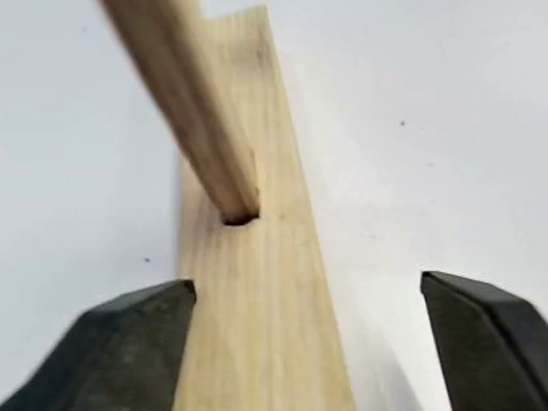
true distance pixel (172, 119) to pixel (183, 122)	0.2 centimetres.
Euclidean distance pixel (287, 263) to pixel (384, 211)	6.4 centimetres.
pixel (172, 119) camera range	8.8 centimetres.
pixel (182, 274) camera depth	11.0 centimetres.
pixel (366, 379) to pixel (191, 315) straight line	5.3 centimetres.
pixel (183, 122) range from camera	8.9 centimetres.
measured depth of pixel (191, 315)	9.8 centimetres.
